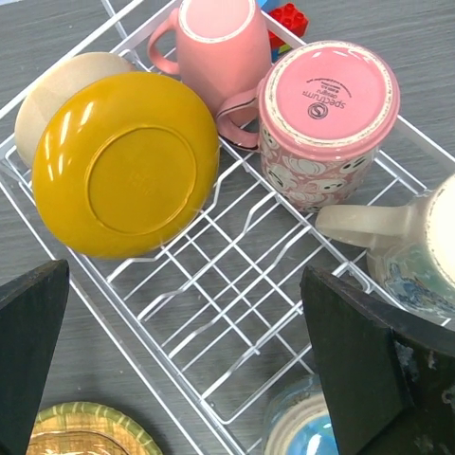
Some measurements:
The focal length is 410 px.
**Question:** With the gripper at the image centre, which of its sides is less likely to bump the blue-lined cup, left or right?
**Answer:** left

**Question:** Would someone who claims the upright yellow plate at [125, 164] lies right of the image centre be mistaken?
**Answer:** yes

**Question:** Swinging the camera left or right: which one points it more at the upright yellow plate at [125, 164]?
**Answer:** left

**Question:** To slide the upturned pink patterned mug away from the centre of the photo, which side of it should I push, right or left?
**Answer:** left

